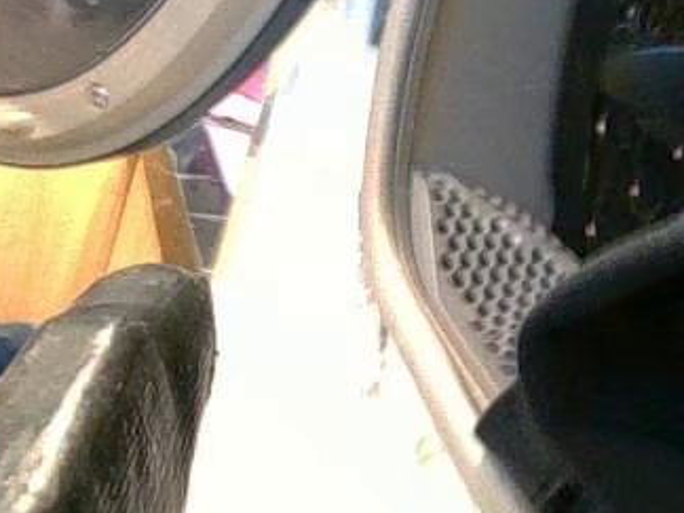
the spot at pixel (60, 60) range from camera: 396 mm.
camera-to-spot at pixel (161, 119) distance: 383 mm.
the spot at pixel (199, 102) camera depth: 380 mm.
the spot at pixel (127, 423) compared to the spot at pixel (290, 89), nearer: The spot at pixel (127, 423).
